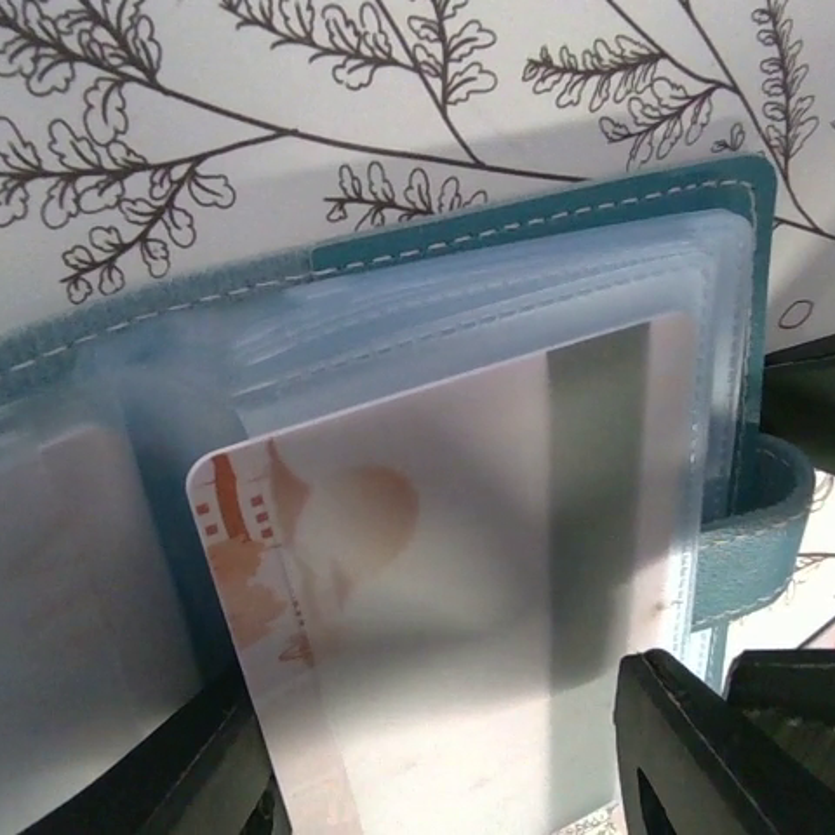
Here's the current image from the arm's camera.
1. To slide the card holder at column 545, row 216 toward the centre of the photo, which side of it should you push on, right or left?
right
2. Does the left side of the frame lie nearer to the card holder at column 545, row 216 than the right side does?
no
